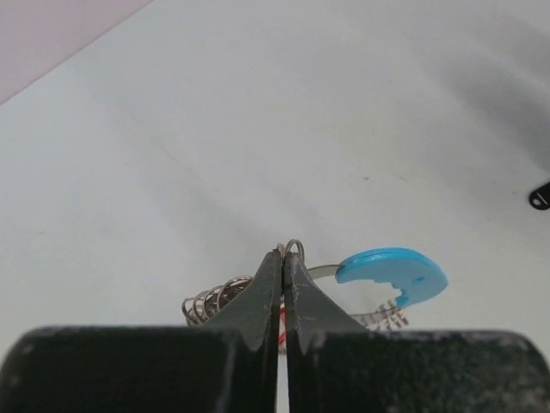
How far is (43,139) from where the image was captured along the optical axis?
51.1 cm

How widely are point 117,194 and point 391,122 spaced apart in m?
0.325

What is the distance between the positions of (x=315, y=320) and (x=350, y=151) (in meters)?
0.357

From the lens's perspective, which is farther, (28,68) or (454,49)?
(28,68)

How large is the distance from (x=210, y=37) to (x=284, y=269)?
0.495 m

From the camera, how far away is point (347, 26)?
1.645 feet

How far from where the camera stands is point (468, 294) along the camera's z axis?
33.6 centimetres

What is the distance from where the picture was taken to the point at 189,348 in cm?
3.4

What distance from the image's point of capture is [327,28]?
0.506 m

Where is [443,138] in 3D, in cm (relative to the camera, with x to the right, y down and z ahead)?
(18.2, -7.4, 40.7)

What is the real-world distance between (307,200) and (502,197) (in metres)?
0.194

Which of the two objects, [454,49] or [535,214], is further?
[454,49]

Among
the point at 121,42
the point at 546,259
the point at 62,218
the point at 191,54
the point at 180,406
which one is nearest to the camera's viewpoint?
the point at 180,406

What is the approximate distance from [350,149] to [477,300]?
0.197 metres

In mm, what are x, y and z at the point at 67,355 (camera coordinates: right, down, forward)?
(-18, 13, 34)

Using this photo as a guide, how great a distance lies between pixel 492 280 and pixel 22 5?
632mm

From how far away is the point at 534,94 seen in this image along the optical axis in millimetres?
409

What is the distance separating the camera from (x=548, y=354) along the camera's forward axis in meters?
0.305

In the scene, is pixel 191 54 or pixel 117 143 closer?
pixel 117 143

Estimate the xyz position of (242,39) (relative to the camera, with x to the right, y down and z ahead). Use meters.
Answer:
(-0.044, -0.227, 0.525)

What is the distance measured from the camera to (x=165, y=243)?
412 mm

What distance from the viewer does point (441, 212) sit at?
0.372 meters

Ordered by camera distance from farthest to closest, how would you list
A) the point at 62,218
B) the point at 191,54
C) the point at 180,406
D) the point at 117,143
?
the point at 191,54 → the point at 117,143 → the point at 62,218 → the point at 180,406
